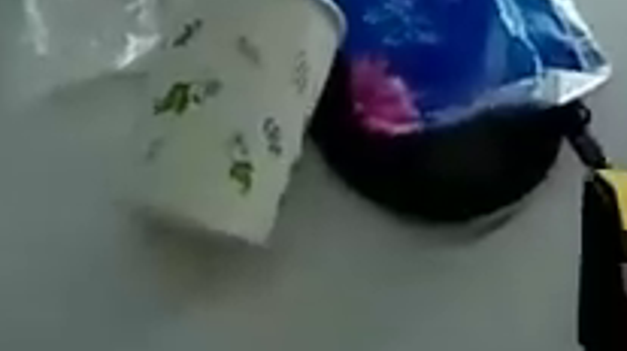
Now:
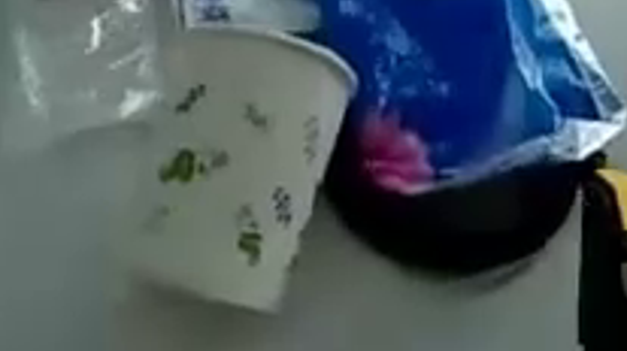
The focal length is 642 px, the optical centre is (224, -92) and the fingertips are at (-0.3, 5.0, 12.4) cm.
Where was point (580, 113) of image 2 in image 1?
[562, 64]
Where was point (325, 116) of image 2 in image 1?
[314, 51]
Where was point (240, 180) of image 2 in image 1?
[232, 108]
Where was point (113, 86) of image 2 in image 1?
[115, 33]
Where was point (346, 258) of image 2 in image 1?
[336, 200]
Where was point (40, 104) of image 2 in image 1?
[45, 53]
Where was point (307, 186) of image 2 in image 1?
[297, 118]
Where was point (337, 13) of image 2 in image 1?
out of view
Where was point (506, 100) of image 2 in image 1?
[489, 47]
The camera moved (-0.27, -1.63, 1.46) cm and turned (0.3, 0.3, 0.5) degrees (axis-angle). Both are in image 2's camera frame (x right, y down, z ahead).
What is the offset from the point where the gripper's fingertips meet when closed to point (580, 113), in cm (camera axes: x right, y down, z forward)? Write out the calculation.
Same point in image 1: (562, 64)
Lens distortion: too large to triangulate
Estimated depth ≈ 20.8 cm
Right of the camera ≈ 13.5 cm
Down from the camera ≈ 7.8 cm
From the fingertips = (right, down, depth) - fingertips = (13.5, 7.8, 20.8) - (-0.3, 5.0, 12.4) = (13.8, 2.8, 8.4) cm
Would closing now pinch that exact spot? no
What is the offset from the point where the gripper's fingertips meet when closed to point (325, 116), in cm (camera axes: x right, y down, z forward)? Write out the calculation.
Same point in image 1: (314, 51)
Lens distortion: too large to triangulate
Estimated depth ≈ 18.7 cm
Right of the camera ≈ 3.1 cm
Down from the camera ≈ 6.4 cm
From the fingertips = (right, down, depth) - fingertips = (3.1, 6.4, 18.7) - (-0.3, 5.0, 12.4) = (3.4, 1.4, 6.3) cm
Would closing now pinch that exact spot? no
